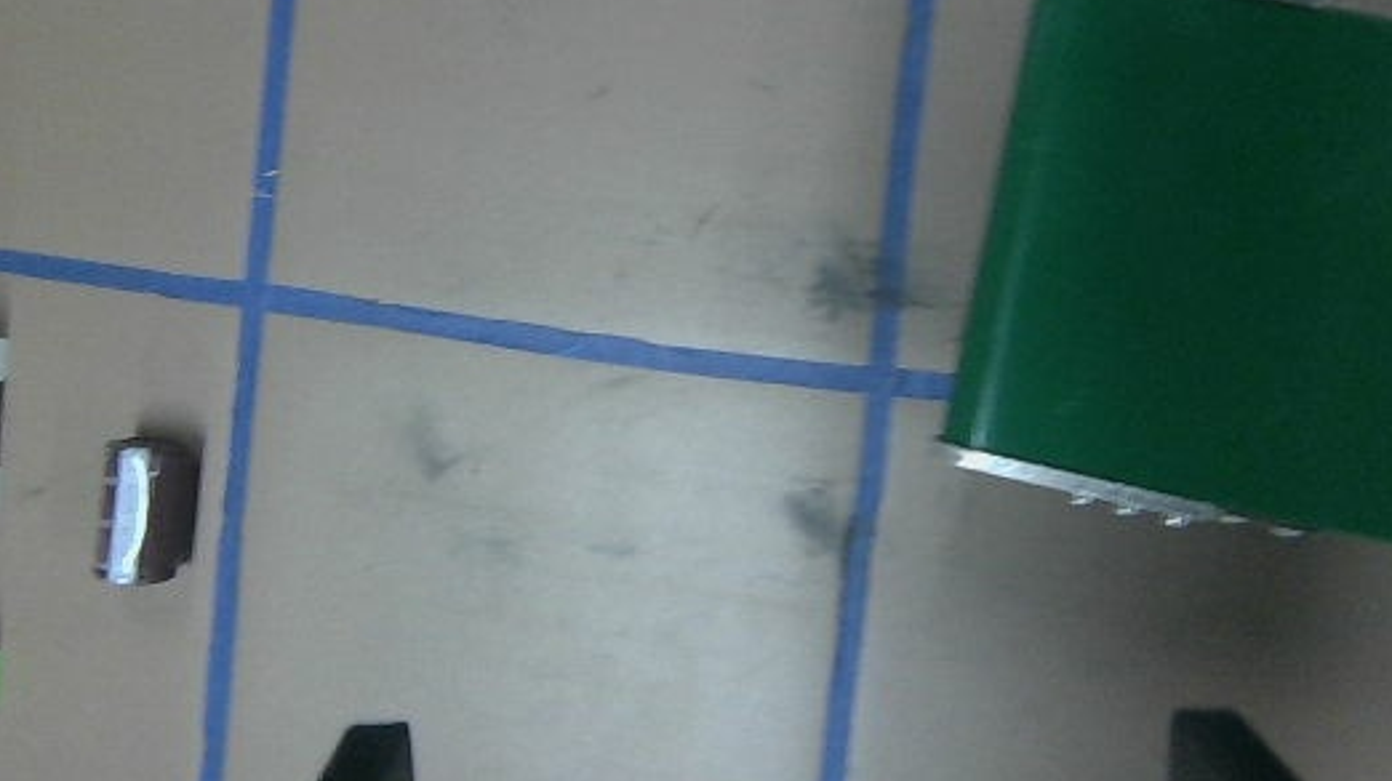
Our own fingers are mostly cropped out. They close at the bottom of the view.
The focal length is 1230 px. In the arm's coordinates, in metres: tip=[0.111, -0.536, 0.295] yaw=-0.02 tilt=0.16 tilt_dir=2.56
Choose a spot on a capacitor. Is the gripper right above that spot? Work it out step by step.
Capacitor: pixel (148, 531)
Where the gripper would land: (831, 444)
Error right in the picture ≈ -0.255 m
Error up in the picture ≈ -0.032 m
Picture right, in the arm's axes = (cos(yaw), sin(yaw)) = (cos(-0.02), sin(-0.02)) = (1.000, -0.020)
Picture up, in the arm's axes = (-sin(yaw), cos(yaw)) = (0.020, 1.000)
Move = error right * picture right + error up * picture up = -0.255 * (1.000, -0.020) + (-0.032) * (0.020, 1.000) = (-0.256, -0.027) m
New position = tip + move = (0.111, -0.536) + (-0.256, -0.027) = (-0.145, -0.563) m
Distance to move = sqrt((-0.256)^2 + (-0.027)^2) = 0.257 m
Lined up (within 0.02 m)? 0.257 >= 0.02, so no
